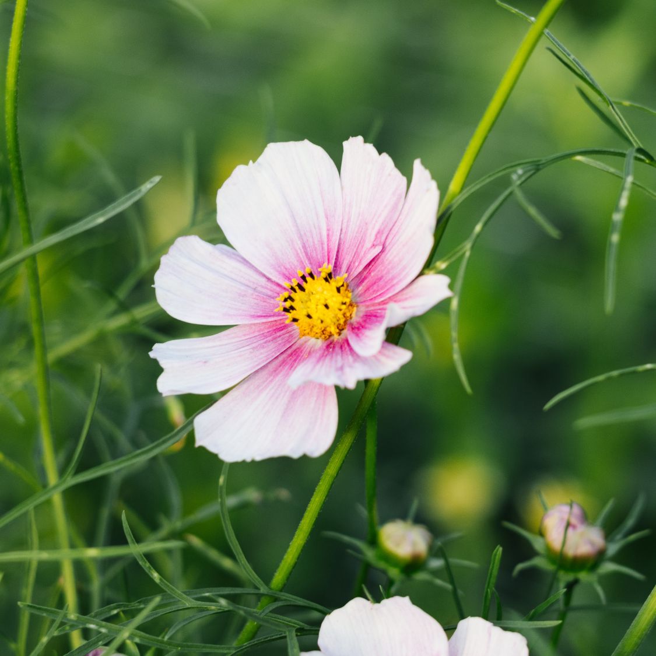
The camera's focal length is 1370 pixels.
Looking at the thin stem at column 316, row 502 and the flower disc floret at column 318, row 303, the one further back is the flower disc floret.
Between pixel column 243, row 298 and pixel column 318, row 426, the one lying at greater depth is pixel column 243, row 298.
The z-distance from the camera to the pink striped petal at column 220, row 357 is 303 millimetres.
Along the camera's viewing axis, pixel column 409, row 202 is 288 millimetres out.
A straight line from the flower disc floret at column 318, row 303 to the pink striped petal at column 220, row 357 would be 31 millimetres long.
